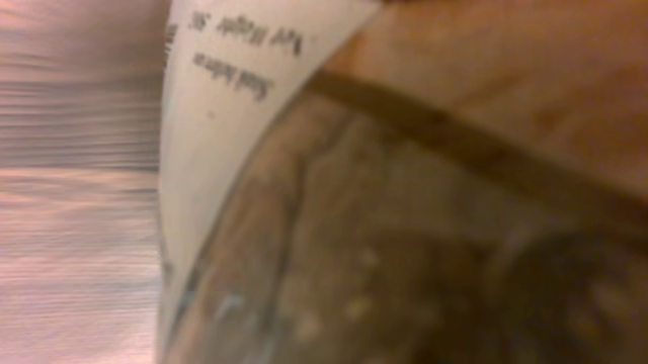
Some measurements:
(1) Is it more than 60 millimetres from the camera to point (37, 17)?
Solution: Yes
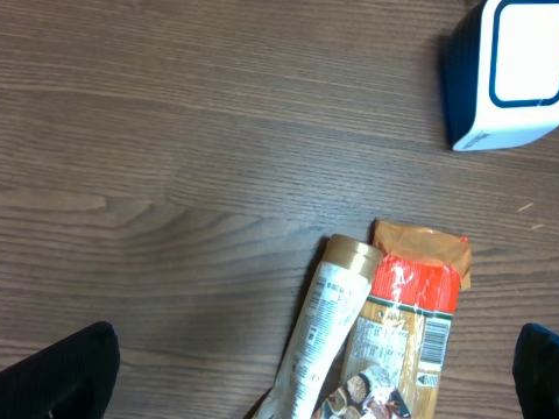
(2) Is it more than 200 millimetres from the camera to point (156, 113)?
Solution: Yes
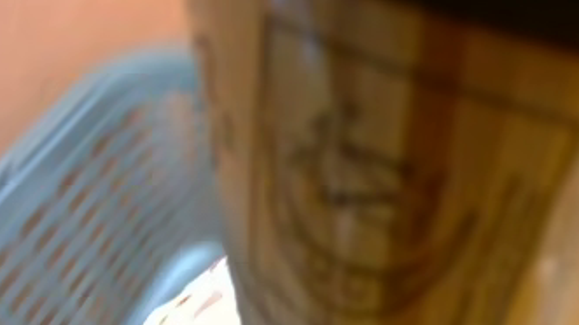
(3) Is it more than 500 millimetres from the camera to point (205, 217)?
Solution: Yes
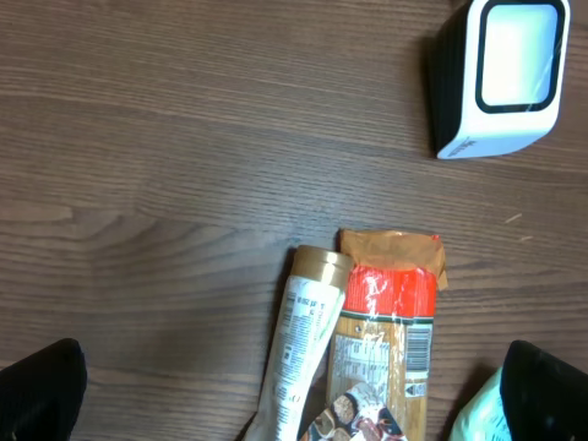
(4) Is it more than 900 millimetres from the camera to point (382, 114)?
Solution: No
